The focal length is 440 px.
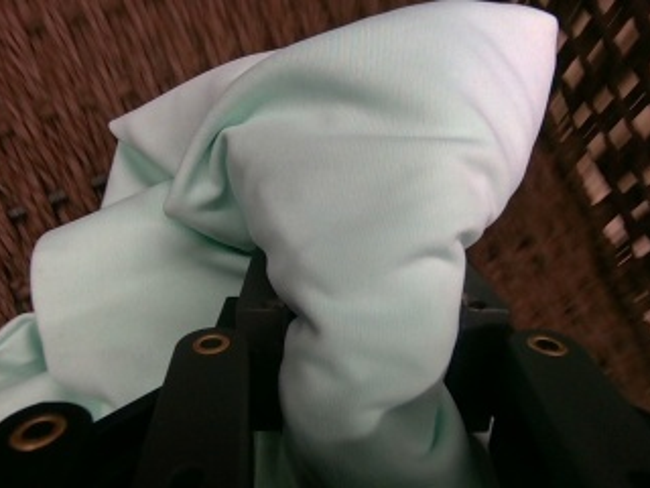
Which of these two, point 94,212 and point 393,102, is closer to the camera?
point 393,102

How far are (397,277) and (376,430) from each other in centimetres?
2.4

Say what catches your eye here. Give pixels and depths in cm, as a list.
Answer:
- mint-green cloth (360, 204): 7.5 cm

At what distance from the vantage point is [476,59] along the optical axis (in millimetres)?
80

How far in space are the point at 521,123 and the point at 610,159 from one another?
8.6cm

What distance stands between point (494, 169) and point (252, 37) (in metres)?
0.10

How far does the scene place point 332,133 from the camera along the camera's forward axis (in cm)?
7.9

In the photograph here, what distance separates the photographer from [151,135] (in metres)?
0.11

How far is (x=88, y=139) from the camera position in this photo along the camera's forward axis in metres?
0.13

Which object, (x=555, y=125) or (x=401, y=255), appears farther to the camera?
(x=555, y=125)

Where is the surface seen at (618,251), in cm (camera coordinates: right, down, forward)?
(10.6, 0.3, 16.2)

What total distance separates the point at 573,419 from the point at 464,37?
0.211 feet

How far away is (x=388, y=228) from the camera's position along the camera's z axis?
0.07 meters

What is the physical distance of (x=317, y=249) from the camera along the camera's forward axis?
75 mm

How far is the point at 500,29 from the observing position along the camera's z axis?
8.4 centimetres

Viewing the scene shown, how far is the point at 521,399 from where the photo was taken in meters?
0.07

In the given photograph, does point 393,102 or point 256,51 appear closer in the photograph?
point 393,102

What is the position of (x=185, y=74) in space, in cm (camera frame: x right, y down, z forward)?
(-4.4, -5.4, 13.9)
